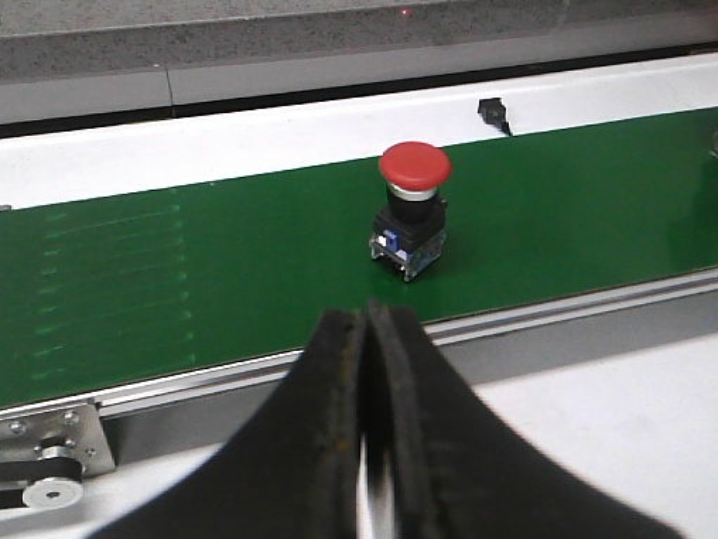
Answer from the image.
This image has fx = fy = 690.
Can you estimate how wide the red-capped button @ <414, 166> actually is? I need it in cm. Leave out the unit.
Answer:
3.7
